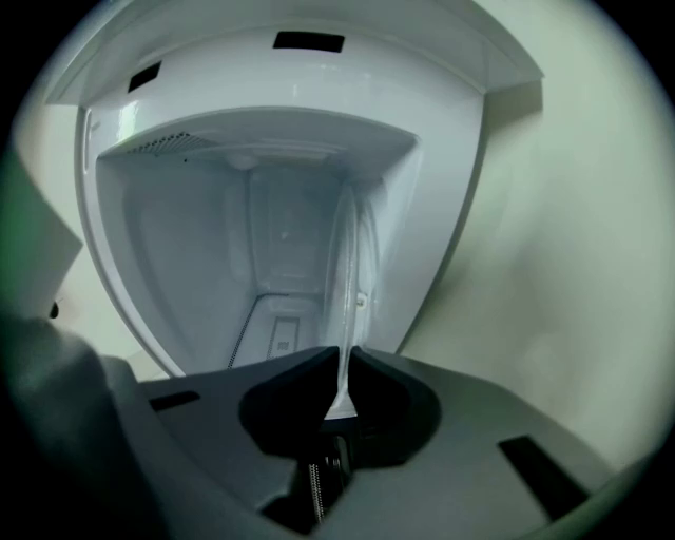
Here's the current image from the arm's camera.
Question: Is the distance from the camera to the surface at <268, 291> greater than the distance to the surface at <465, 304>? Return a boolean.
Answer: true

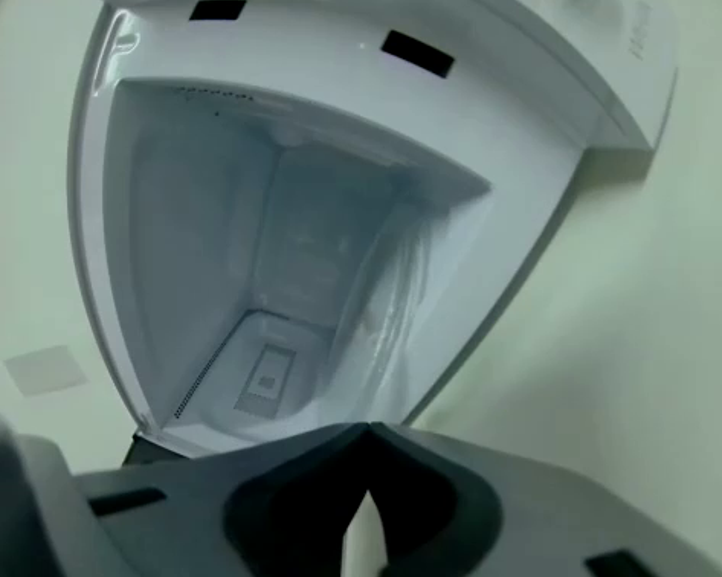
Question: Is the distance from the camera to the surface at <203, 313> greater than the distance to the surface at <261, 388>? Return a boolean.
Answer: false

